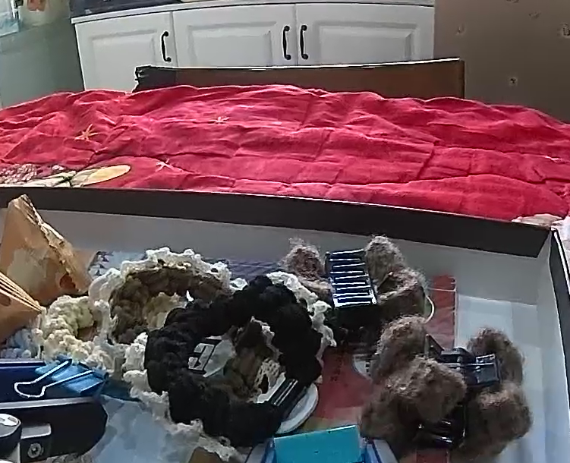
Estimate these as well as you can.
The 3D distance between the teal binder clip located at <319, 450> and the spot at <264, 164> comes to 29cm.
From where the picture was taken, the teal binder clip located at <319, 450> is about 15cm away.
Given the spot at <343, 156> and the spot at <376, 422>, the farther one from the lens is the spot at <343, 156>.
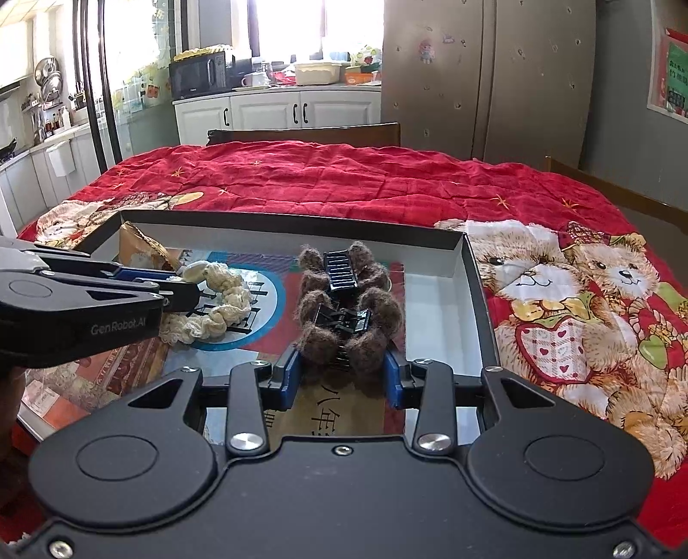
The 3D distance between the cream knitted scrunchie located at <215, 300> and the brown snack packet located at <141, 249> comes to 8cm.
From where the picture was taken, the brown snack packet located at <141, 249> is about 21cm away.
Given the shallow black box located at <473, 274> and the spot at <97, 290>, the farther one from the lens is the shallow black box located at <473, 274>.
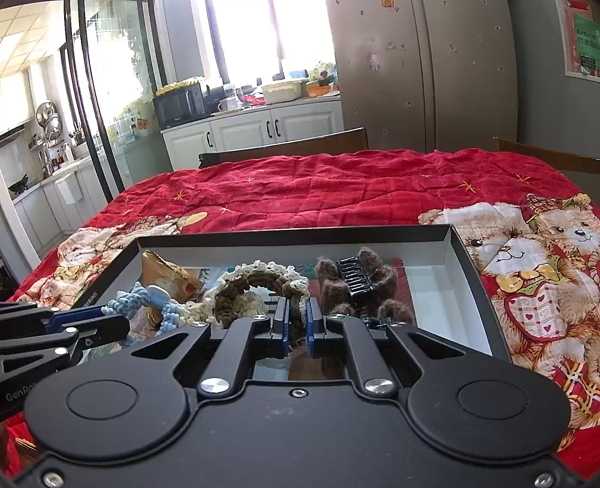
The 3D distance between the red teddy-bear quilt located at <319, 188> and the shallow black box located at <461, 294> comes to 27cm.
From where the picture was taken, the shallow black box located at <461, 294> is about 17cm away.
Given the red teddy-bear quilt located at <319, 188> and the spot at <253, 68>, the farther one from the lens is the spot at <253, 68>.
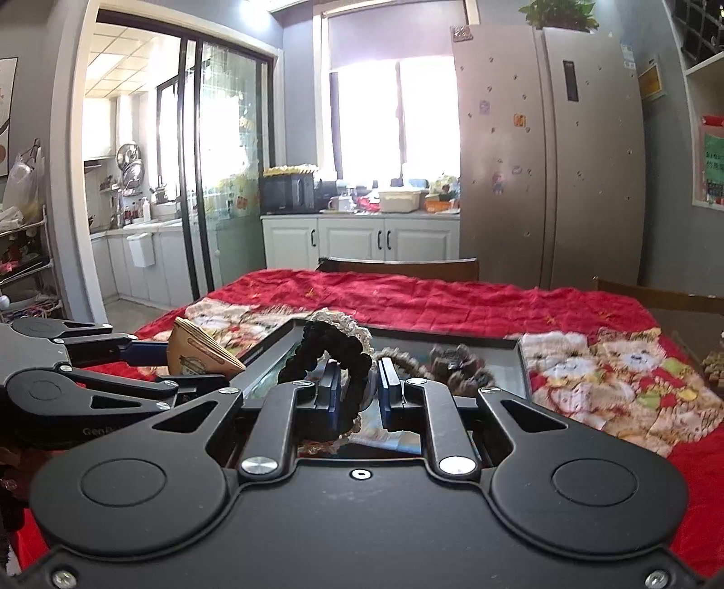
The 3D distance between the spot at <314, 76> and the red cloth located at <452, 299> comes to 235cm.
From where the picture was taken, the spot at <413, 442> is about 28cm away.
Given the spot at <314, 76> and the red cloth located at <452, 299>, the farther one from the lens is the spot at <314, 76>.
